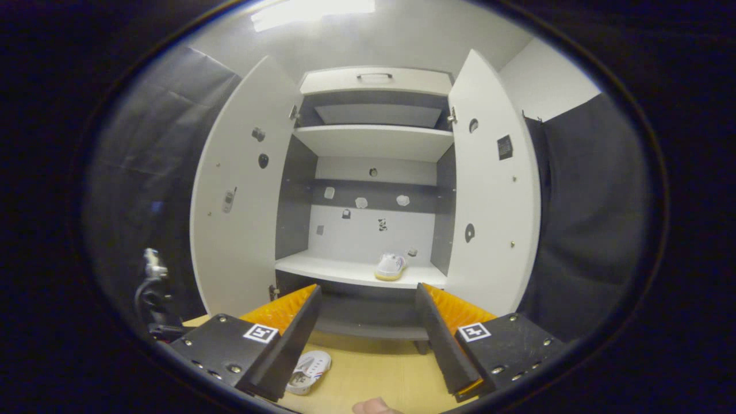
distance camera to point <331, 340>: 48.8 cm.
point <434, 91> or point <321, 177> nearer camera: Point <434, 91>.
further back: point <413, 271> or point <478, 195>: Point <413, 271>.
